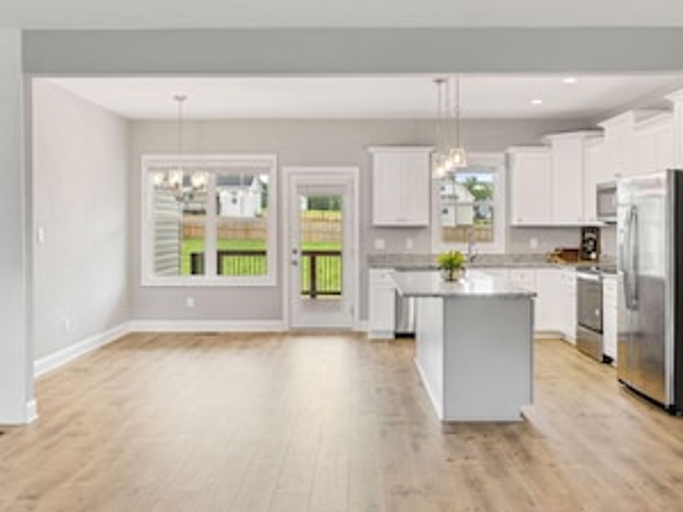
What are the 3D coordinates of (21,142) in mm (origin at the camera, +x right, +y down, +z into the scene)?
(-2097, -753, 4705)

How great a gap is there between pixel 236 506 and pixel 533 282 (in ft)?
17.9

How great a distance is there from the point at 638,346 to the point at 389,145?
4.09m

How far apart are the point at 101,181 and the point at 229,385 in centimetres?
324

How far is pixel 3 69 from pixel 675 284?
4720mm

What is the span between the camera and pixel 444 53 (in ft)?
15.0

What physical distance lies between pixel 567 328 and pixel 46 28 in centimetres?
593

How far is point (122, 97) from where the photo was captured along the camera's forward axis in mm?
7198

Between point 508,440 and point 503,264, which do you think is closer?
point 508,440

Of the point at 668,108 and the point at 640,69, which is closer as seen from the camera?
the point at 640,69

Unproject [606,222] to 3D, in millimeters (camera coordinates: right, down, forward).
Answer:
(2835, -367, 7550)

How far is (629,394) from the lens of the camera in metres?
5.52

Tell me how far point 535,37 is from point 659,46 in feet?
2.66

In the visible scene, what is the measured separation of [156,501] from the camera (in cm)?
348

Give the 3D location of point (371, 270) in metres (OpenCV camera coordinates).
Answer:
(0.35, 0.15, 8.26)

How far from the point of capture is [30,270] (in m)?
4.83

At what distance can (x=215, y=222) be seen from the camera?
884 cm

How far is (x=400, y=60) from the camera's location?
14.9 feet

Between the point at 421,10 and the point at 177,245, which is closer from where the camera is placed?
the point at 421,10

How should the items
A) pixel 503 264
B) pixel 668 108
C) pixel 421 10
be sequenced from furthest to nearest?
pixel 503 264 → pixel 668 108 → pixel 421 10

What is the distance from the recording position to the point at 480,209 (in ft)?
28.5

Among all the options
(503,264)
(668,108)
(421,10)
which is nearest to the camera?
(421,10)

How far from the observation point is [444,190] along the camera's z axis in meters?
8.62
